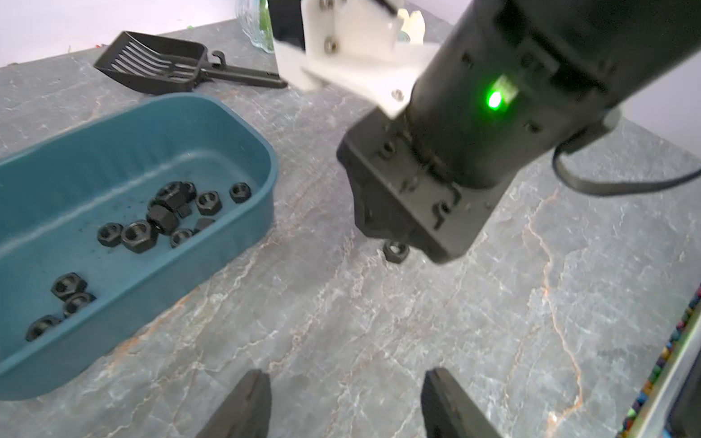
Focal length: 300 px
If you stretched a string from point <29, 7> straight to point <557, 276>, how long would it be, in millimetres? 720
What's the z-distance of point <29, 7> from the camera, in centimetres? 39.6
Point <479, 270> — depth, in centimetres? 28.3
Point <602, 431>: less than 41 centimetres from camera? yes
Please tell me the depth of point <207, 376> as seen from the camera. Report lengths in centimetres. 21.2
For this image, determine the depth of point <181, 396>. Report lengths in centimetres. 20.4
